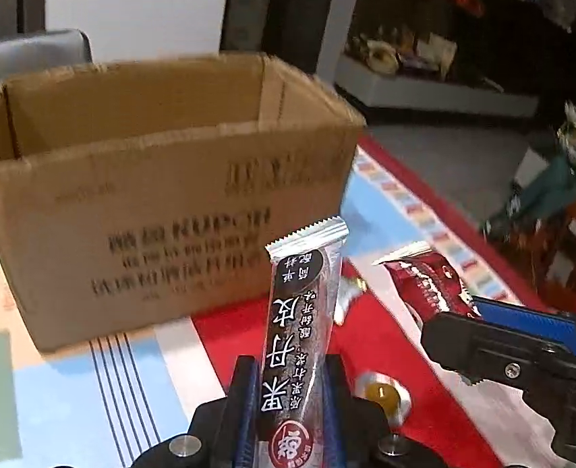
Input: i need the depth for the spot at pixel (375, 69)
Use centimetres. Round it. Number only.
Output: 218
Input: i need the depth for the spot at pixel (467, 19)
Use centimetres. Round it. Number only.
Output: 244
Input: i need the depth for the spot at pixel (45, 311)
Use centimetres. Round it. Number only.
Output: 23
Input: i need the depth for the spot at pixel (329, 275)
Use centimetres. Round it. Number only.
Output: 13
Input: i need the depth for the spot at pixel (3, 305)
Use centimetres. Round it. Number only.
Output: 27
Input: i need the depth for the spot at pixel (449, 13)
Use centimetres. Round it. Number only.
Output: 236
